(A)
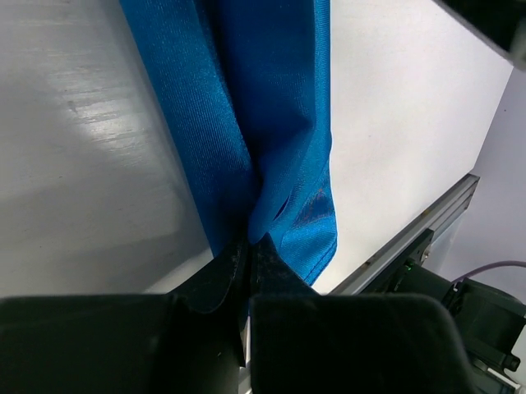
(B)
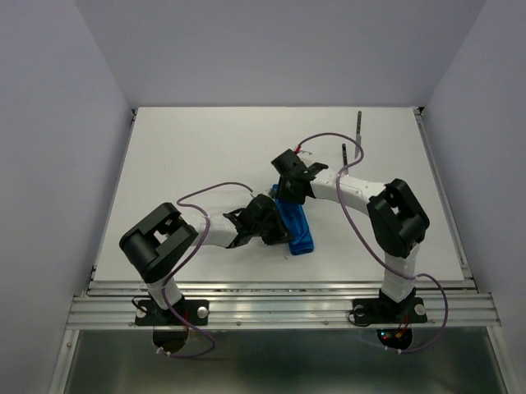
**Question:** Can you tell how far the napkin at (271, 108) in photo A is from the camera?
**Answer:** Roughly 12.4 centimetres

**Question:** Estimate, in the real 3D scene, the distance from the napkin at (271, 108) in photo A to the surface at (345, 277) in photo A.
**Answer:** Roughly 22.4 centimetres

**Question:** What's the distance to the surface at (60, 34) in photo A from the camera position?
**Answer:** Roughly 8.1 centimetres

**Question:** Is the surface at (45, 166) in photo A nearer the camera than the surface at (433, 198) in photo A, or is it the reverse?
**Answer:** The surface at (45, 166) in photo A

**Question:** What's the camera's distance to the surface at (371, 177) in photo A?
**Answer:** Roughly 25.3 centimetres

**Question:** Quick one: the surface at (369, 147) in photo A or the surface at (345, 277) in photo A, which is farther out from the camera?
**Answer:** The surface at (345, 277) in photo A

